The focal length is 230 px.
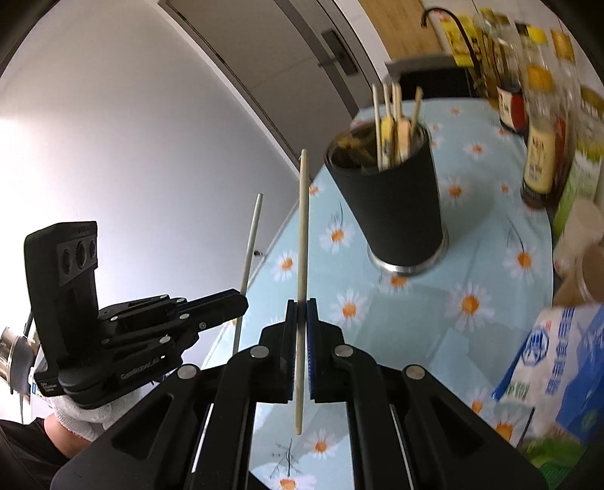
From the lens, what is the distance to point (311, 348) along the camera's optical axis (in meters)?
0.084

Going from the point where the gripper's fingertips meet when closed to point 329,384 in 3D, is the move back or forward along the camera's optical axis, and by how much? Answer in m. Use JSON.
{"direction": "back", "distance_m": 0.061}

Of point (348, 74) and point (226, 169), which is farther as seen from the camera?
point (226, 169)

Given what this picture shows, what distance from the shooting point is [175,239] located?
1288 mm

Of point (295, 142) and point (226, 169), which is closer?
point (226, 169)

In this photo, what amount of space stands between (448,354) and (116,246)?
1450 millimetres

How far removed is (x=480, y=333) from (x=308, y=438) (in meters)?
0.231

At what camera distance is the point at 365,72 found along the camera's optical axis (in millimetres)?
876

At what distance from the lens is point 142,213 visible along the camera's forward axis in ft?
3.618

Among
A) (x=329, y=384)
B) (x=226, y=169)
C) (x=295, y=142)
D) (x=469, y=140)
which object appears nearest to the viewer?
(x=329, y=384)

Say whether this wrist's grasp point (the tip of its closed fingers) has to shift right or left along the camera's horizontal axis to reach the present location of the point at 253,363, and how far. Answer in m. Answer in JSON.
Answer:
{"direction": "left", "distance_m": 0.017}

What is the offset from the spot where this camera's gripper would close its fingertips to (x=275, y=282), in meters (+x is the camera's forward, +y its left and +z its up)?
(0.264, 0.043, -0.019)

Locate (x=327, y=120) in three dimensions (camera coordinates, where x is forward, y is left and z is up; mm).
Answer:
(1294, -172, 820)

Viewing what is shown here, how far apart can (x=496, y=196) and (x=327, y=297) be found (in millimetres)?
304

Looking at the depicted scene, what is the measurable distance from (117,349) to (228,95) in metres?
1.734

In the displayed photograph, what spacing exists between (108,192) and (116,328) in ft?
4.154

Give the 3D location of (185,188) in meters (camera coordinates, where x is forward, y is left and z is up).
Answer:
(1.280, 0.713, 0.383)

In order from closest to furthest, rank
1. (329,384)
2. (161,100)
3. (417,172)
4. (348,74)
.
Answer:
(329,384) < (417,172) < (348,74) < (161,100)

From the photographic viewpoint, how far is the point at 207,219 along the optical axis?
143.3 centimetres

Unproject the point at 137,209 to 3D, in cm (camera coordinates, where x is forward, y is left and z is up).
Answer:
(107.6, 93.0, 23.0)

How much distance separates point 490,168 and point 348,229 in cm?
28.4

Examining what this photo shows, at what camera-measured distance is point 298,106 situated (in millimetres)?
1285

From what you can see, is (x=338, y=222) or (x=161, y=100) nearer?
(x=338, y=222)

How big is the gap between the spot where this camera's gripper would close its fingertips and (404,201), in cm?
13.5

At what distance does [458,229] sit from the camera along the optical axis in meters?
0.264

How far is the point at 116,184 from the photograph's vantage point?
0.950 metres

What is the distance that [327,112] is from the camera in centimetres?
123.5
